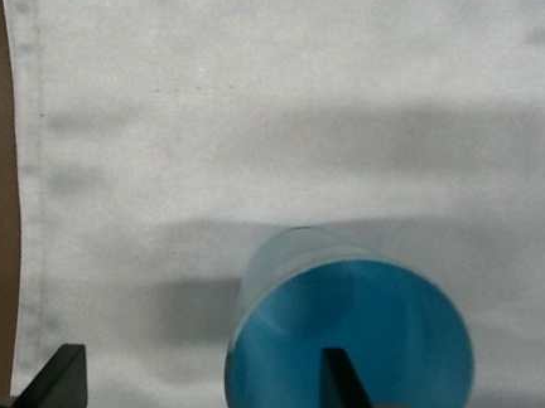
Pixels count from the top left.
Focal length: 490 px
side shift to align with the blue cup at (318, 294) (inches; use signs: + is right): 1.9
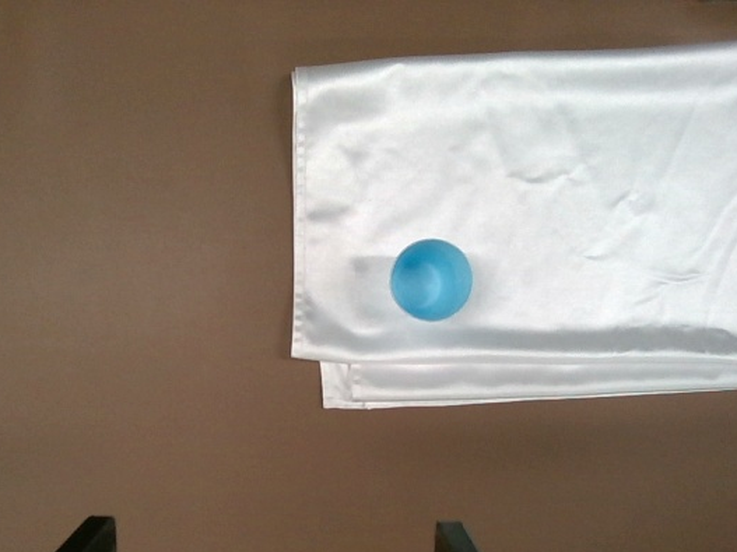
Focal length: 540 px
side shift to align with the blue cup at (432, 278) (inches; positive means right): 4.7
